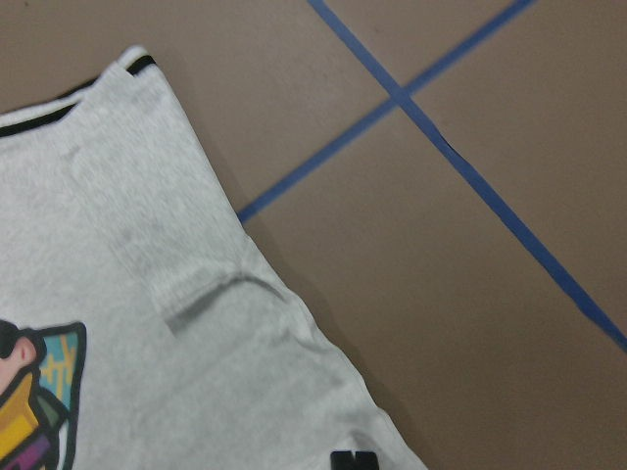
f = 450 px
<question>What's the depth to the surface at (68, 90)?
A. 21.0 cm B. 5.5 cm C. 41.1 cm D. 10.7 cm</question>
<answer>C</answer>
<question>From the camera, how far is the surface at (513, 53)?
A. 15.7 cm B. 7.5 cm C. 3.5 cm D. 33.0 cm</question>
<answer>D</answer>
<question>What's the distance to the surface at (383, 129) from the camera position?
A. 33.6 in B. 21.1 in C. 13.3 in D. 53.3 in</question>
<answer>C</answer>
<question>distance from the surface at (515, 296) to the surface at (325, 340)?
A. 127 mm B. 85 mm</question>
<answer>A</answer>
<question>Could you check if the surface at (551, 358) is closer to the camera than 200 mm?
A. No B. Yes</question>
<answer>A</answer>
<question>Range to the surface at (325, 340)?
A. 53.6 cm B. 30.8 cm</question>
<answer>B</answer>
